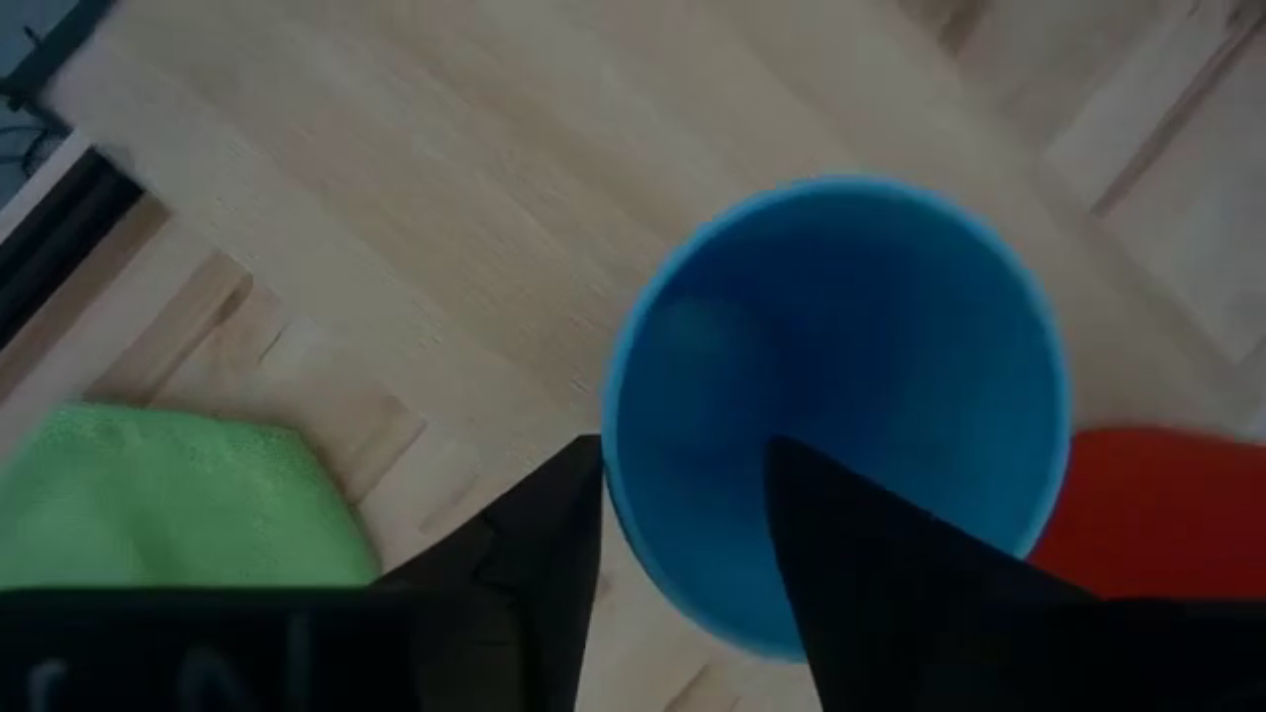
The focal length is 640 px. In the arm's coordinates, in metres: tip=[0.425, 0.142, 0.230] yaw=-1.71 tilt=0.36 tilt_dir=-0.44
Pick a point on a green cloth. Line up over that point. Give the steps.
Green cloth: at (155, 497)
Where the gripper would land: (639, 421)
Offset right in the image ≈ -0.227 m
Offset up in the image ≈ -0.048 m
Image right, in the arm's axes = (cos(yaw), sin(yaw)) = (cos(-1.71), sin(-1.71)) = (-0.139, -0.990)
Image up, in the arm's axes = (-sin(yaw), cos(yaw)) = (0.990, -0.139)
Move = offset right × image right + offset up × image up = -0.227 × (-0.139, -0.990) + (-0.048) × (0.990, -0.139) = (-0.016, 0.231) m
Goal = tip + move = (0.425, 0.142) + (-0.016, 0.231) = (0.409, 0.373) m
Distance to move = √((-0.016)² + 0.231²) = 0.232 m
Lined up to begin with (within 0.02 m)? 0.232 ≥ 0.02, so no
